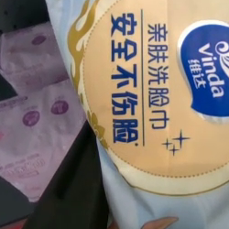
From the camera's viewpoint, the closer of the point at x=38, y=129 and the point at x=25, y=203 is the point at x=38, y=129.
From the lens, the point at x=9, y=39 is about 43.9 cm away.
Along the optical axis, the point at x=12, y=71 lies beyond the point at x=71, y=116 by 9.8 cm.
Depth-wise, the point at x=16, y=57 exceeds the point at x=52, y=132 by 10.7 cm.
